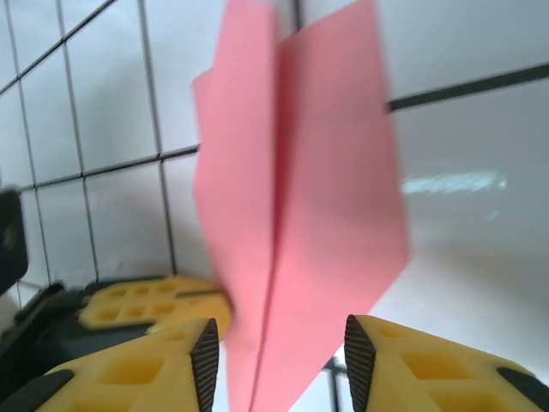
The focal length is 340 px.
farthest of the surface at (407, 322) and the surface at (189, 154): the surface at (189, 154)
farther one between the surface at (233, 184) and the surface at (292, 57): the surface at (233, 184)
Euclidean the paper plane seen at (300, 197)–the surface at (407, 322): 6 cm
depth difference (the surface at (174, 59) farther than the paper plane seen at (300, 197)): 4 cm
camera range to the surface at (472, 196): 10 cm
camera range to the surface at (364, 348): 8 cm
